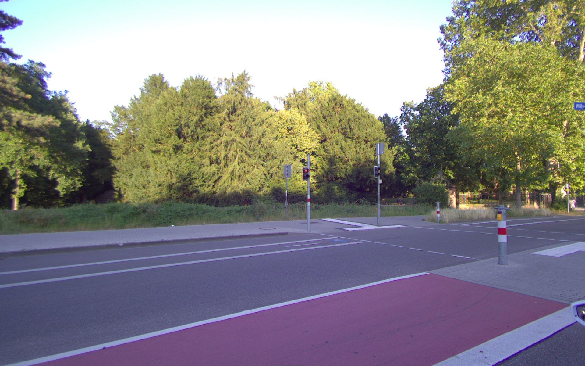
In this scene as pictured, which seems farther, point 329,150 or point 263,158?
point 329,150

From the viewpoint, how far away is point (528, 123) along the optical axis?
82.2 ft

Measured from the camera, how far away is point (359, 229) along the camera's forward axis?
13.7 meters

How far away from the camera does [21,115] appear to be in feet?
85.2

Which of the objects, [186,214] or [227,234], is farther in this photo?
[186,214]

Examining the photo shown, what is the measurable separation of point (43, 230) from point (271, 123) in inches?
1144

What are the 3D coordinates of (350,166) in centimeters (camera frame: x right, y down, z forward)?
(686, -217, 3719)

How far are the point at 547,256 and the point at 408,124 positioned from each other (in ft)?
140

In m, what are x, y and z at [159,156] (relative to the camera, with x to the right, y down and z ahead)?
(-14.15, -2.91, 31.37)

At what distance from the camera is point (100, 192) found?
60.8 m

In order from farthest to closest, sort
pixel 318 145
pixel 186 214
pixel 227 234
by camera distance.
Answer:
1. pixel 318 145
2. pixel 186 214
3. pixel 227 234

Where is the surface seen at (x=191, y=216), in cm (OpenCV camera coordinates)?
(-552, 160, 1602)

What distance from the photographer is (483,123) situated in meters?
24.6

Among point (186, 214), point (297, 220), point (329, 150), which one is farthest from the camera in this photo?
point (329, 150)

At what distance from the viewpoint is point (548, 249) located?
8058 mm

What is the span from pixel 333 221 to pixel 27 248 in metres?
12.9

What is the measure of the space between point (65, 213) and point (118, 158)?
2858cm

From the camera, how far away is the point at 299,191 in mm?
34646

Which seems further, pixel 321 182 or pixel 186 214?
pixel 321 182

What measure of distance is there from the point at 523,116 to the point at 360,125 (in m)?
18.1

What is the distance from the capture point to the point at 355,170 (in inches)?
1506

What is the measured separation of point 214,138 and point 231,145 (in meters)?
2.92

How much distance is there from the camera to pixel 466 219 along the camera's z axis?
1888cm
